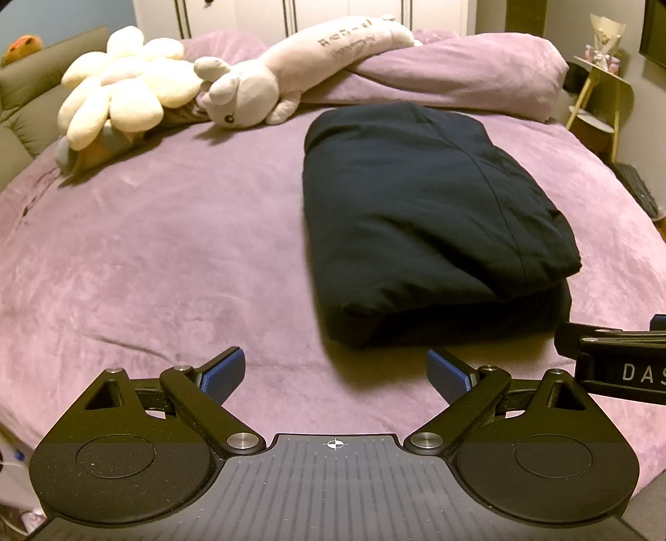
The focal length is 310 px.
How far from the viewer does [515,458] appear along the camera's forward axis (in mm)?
46

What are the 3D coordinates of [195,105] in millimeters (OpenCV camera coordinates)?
(-378, -464, 702)

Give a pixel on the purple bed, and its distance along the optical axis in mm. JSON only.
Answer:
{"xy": [158, 250], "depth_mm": 388}

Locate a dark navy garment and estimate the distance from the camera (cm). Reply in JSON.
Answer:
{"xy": [429, 216], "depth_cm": 22.6}

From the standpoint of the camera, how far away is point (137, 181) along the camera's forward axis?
542 millimetres

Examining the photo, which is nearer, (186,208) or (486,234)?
(486,234)

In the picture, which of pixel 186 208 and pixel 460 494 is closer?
pixel 460 494

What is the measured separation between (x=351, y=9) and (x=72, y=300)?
88.33 inches

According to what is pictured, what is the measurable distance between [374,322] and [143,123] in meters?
0.760

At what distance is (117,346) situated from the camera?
0.954 ft

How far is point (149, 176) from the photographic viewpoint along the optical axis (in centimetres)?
55.0

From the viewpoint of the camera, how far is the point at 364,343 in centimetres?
24.7

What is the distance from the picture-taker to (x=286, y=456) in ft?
0.177

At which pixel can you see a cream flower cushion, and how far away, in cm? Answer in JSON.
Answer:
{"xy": [124, 88], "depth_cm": 56.7}

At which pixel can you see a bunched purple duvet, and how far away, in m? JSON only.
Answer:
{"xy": [458, 74], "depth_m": 0.600}

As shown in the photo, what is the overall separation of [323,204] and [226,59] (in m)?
0.844

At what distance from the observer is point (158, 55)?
67.2 centimetres

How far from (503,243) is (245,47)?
1052mm

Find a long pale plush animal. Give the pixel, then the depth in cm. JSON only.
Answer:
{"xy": [291, 70], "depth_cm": 60.8}

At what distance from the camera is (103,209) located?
1.587ft

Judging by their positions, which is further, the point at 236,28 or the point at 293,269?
the point at 236,28

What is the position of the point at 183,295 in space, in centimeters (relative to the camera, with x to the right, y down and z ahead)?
(-17.4, 2.4, 33.2)
